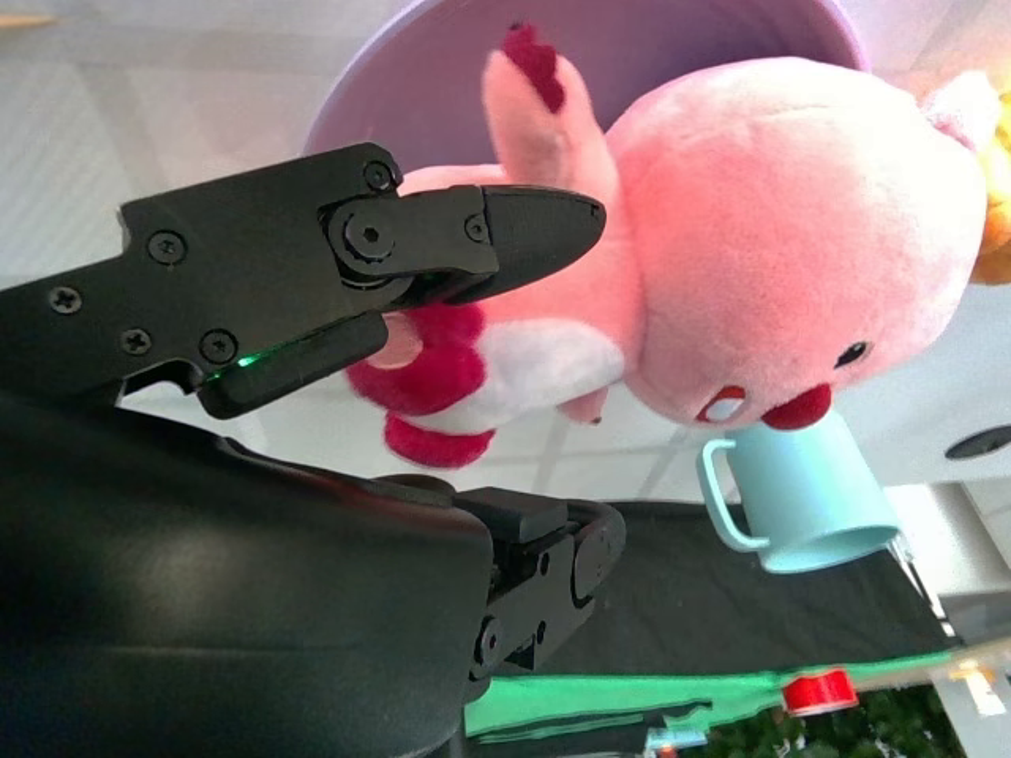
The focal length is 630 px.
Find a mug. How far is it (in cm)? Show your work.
Location: (819, 512)
Edges: (711, 520), (869, 472)
Size in the image = sqrt((869 - 711)**2 + (520 - 472)**2) = 165 px
Physical size ~ 9.0 cm
Depth = focal length * physical size / size in the image = 630 * 9.0 / 165 = 34.4 cm
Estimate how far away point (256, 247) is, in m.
0.074
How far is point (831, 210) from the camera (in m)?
0.137
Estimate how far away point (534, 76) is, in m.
0.117
